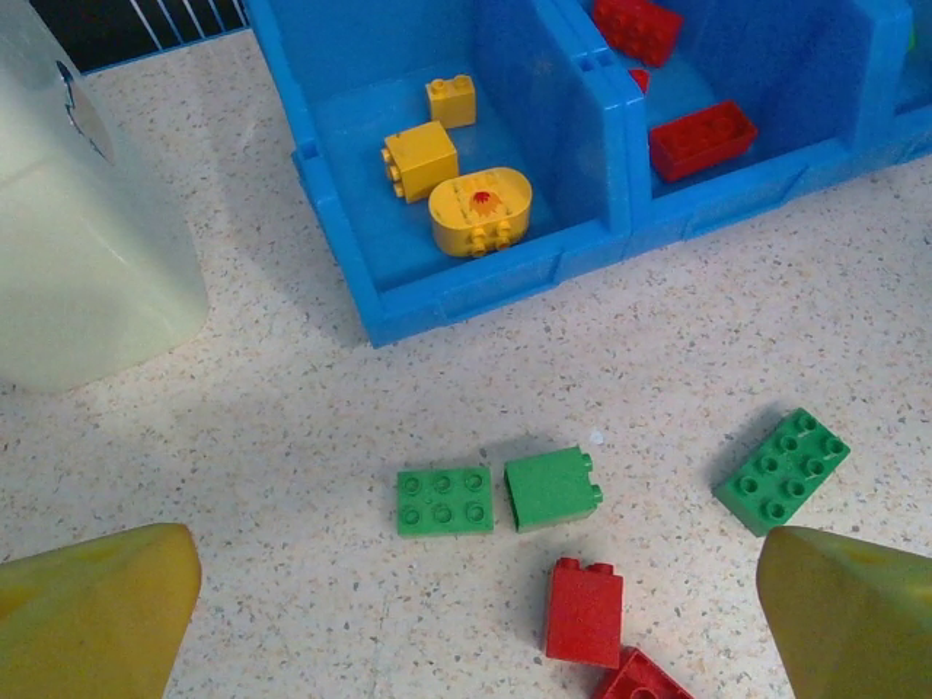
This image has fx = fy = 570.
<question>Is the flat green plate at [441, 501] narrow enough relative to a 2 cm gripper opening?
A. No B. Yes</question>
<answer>A.</answer>
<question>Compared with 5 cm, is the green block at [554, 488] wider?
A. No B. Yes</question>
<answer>A.</answer>
